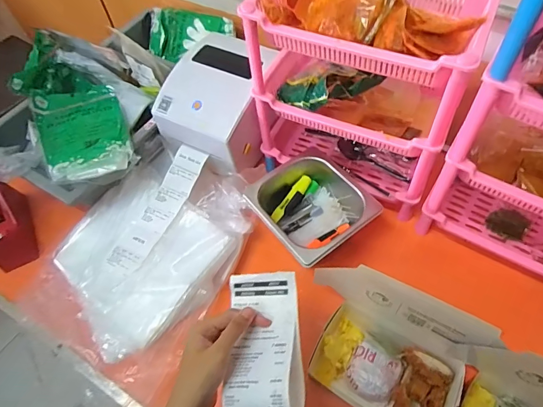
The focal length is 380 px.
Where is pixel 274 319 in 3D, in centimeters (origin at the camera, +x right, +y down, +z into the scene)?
(0.5, 13.4, 44.4)

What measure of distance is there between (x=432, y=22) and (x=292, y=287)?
1.196 ft

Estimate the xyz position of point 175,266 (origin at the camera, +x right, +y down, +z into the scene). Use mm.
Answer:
(-154, 101, 627)

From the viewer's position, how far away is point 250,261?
2.226 feet

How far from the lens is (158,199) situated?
27.80 inches

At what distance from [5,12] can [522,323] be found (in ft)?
6.824

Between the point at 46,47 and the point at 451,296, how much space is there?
925 mm

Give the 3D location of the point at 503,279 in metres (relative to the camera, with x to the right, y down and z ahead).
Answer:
(0.435, 0.143, 0.692)

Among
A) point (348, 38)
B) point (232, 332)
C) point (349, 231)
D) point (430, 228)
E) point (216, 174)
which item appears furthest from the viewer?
point (216, 174)

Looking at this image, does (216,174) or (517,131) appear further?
(216,174)

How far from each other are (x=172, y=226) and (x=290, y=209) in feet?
0.678

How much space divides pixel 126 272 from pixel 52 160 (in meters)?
0.240

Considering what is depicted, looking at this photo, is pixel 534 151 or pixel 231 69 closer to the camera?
pixel 534 151

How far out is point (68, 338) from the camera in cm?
60.5

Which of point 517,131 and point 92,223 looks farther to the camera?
point 92,223

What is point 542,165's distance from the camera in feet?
1.683

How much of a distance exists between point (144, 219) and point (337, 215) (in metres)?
0.341

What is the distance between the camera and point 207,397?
0.405 m

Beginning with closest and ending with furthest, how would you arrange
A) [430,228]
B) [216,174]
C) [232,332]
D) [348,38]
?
[232,332] < [348,38] < [430,228] < [216,174]

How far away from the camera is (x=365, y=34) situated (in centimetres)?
47.9

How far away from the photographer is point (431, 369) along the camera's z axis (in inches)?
20.19

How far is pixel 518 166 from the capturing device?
527mm

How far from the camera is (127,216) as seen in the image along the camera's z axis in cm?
70.3
